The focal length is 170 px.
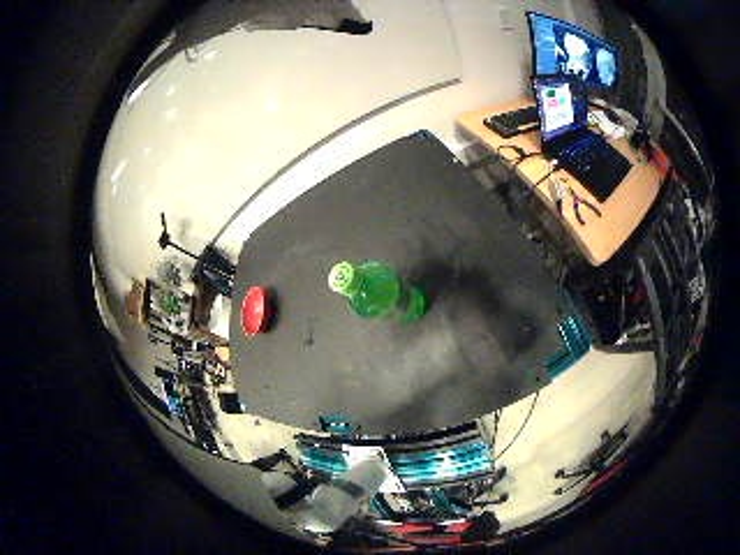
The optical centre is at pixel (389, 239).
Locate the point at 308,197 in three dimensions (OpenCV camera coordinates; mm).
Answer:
(-419, -178, 780)

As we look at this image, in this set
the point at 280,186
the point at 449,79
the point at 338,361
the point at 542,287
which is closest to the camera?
the point at 542,287

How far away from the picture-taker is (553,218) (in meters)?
0.91

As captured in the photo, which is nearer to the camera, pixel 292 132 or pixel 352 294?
pixel 352 294

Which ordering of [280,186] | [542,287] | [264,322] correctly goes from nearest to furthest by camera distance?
[542,287] → [264,322] → [280,186]

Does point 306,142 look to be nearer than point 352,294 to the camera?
No

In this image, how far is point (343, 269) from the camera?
0.572 ft

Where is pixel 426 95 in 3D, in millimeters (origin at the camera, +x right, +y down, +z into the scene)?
(133, -598, 624)

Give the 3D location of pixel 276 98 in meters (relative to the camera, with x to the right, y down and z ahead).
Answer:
(-0.458, -0.523, 0.470)

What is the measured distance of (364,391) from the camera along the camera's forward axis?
0.28 metres

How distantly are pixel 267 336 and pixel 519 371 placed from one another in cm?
69.0

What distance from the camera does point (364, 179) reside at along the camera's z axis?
0.68m

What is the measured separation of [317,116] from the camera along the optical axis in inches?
23.49

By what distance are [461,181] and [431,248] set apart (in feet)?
0.75

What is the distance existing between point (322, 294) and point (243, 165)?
2.320ft

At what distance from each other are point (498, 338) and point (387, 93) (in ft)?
2.89

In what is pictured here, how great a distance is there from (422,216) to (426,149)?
0.33 metres

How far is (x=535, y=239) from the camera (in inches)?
38.78

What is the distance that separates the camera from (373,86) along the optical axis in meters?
0.57

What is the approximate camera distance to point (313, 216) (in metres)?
0.68

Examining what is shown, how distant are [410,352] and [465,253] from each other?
23.9 centimetres

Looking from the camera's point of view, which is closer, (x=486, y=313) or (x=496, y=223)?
(x=486, y=313)

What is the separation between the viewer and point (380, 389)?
0.28 meters
